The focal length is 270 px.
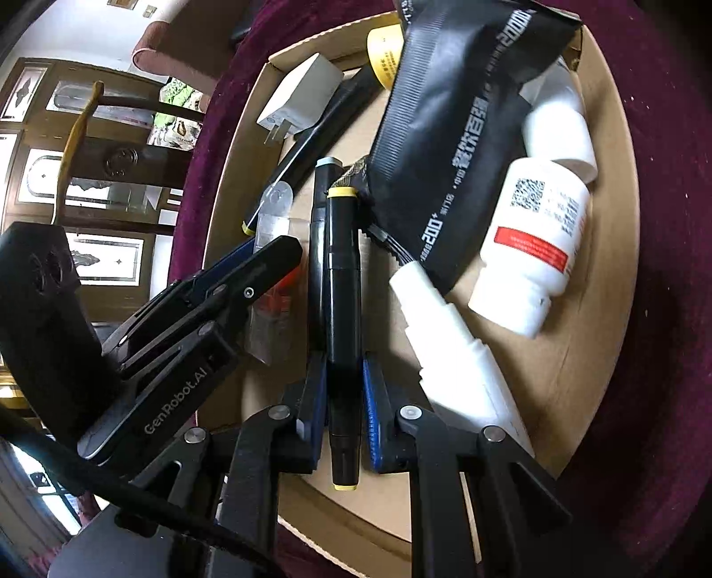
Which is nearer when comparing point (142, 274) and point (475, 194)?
point (475, 194)

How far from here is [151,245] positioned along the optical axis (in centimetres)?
228.0

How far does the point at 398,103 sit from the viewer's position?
0.085m

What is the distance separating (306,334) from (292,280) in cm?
3.3

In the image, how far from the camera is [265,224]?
0.500 feet

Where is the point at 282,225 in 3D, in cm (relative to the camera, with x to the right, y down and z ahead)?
(-3.5, -3.9, 15.2)

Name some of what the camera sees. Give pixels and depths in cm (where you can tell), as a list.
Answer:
- white tube (450, 338): 9.1 cm
- blue-capped marker (321, 231)
- cardboard box (592, 311)
- yellow-capped black marker (341, 285): 11.0 cm

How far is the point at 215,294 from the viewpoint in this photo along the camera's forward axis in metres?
0.114

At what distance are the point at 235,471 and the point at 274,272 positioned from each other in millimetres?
98

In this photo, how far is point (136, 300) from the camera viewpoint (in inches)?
90.36

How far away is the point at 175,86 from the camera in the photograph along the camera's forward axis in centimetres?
128.0

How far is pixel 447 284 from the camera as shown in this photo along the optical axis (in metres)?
0.108

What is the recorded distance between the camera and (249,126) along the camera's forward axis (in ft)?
0.550

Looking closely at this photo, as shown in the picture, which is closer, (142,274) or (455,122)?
(455,122)

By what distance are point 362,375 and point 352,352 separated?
0.011 meters

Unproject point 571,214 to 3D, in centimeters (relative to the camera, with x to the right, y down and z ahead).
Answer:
(6.5, -2.2, 5.6)

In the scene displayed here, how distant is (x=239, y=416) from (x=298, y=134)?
23.4cm

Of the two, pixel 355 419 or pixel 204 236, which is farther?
pixel 204 236
